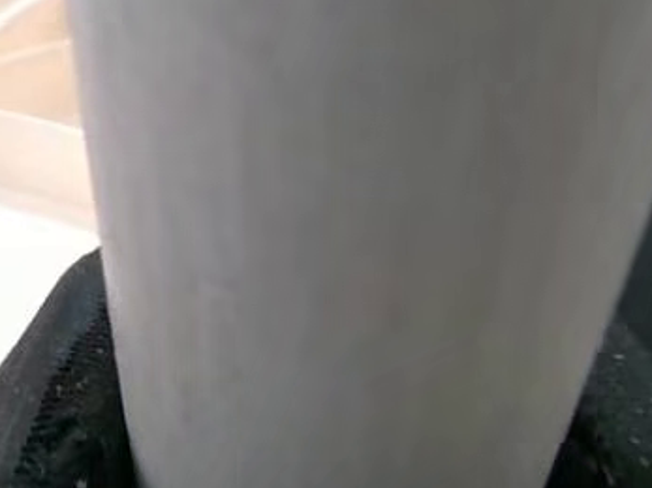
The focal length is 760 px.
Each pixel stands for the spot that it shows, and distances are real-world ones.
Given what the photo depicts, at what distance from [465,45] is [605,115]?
1.2 centimetres

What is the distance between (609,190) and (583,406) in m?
0.02

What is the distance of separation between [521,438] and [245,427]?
20 millimetres

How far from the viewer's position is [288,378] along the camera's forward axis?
0.172ft

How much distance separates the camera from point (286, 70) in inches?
1.75

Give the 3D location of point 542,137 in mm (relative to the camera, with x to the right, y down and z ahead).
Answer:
(13, -7, 48)

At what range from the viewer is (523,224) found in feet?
0.17

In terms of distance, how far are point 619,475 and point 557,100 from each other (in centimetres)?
3.1

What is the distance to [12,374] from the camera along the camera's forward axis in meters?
0.06

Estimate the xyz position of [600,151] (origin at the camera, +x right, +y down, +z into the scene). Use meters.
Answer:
(0.018, -0.006, 0.051)

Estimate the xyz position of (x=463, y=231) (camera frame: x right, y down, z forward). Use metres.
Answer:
(0.009, -0.001, 0.051)

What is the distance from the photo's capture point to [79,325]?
0.07m

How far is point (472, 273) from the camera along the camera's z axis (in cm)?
5.4

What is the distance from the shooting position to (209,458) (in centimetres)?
5.6

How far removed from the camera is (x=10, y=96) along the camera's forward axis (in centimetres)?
28.9

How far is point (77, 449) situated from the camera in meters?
0.06

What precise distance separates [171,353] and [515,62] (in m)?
0.03
